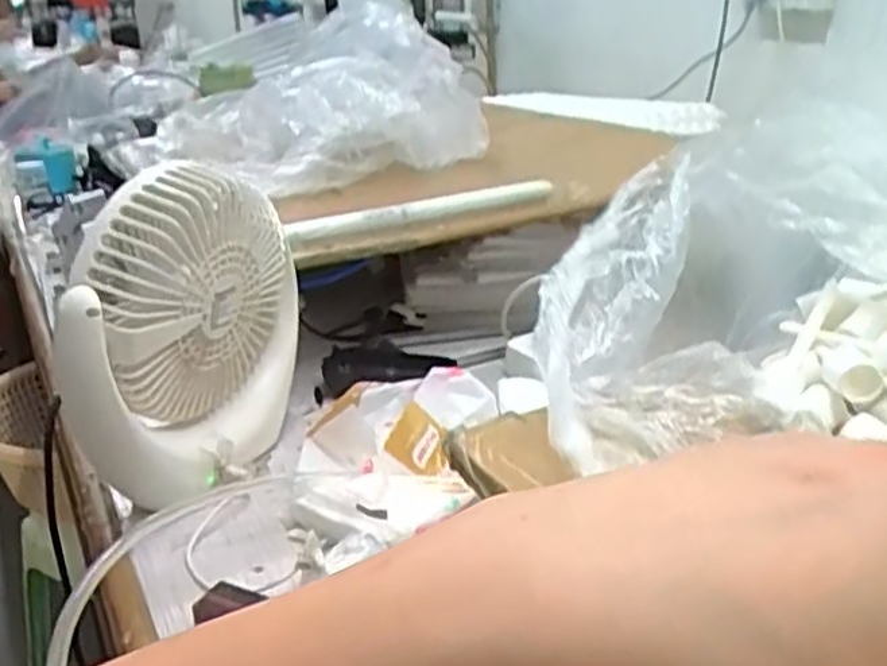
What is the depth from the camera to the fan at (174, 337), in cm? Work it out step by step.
Opposite edges: (174, 160), (174, 503)
Actual span across the view ≈ 22.7 cm
Span in the image = 503 − 160 = 343 px
Focal length ≈ 850 px
Depth = focal length × actual span ÷ span in the image = 850 × 22.7 ÷ 343 = 56.3 cm
